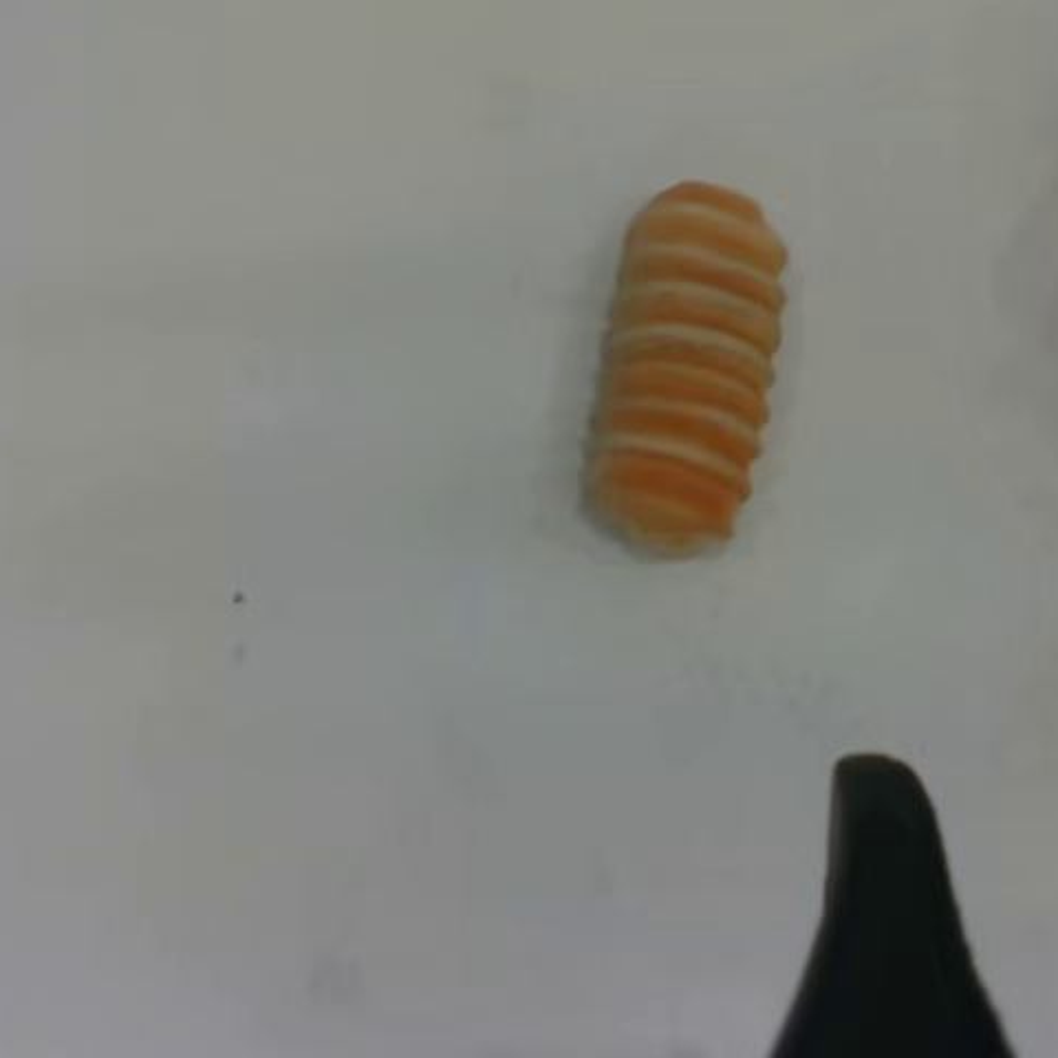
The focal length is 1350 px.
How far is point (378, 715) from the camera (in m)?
0.459
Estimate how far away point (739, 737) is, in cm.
46.7
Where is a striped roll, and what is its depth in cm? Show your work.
Position in the image: (695, 325)
Edge pixels: (606, 355), (769, 382)
Size in pixels = √((769 - 606)² + (382 - 355)²) = 165 px
Physical size ≈ 6.0 cm
Distance from the camera = focal length × physical size / size in pixels = 1350 × 6.0 / 165 = 49.1 cm
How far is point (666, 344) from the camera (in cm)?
48.1
